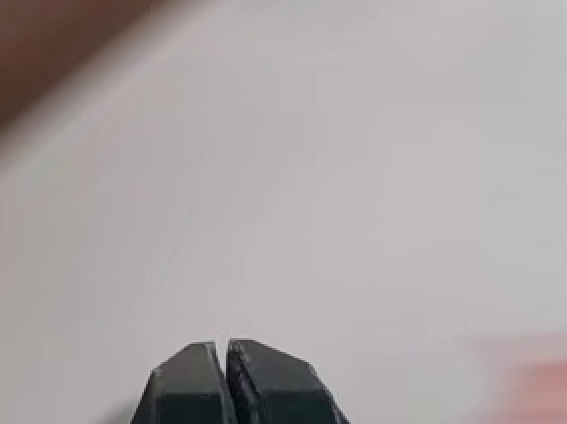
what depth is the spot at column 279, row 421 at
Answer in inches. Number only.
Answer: 2.9
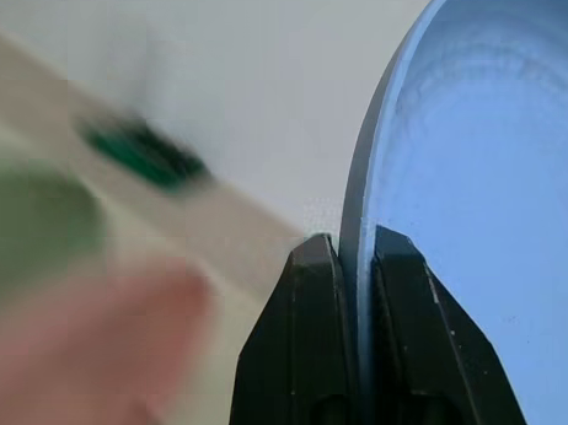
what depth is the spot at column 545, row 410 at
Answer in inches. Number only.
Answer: 5.1
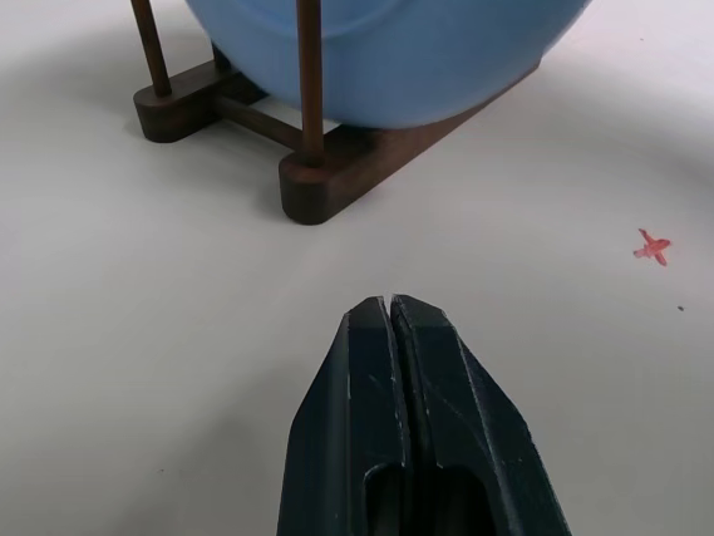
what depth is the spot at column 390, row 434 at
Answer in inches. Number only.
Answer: 2.4
